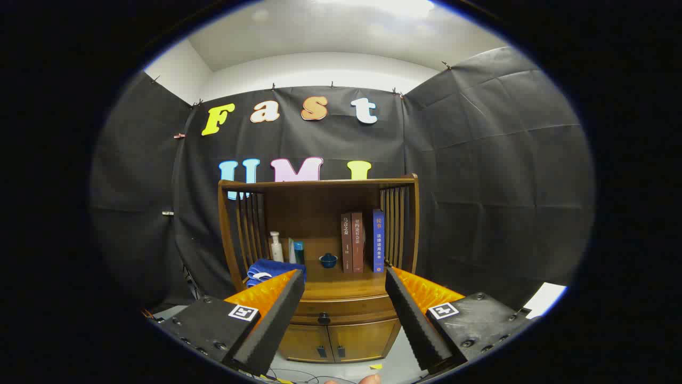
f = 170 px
### i need the depth for the drawer at 346,310
(in centimetres) Answer in a sentence.
The camera is separated from the drawer at 346,310 by 42.2 cm.

### i need the depth for the small blue lidded bowl at 328,260
(in centimetres) Answer in a sentence.
The camera is separated from the small blue lidded bowl at 328,260 by 66.0 cm.

### i need the depth for the white pump bottle at 276,246
(in centimetres) Answer in a sentence.
The camera is separated from the white pump bottle at 276,246 by 63.2 cm.

### i need the depth for the countertop at 341,288
(in centimetres) Answer in a sentence.
The camera is separated from the countertop at 341,288 by 50.0 cm.

### i need the depth for the blue cloth at 274,270
(in centimetres) Answer in a sentence.
The camera is separated from the blue cloth at 274,270 by 50.1 cm.

### i need the depth for the wooden cabinet at 319,240
(in centimetres) Answer in a sentence.
The camera is separated from the wooden cabinet at 319,240 by 76.4 cm.

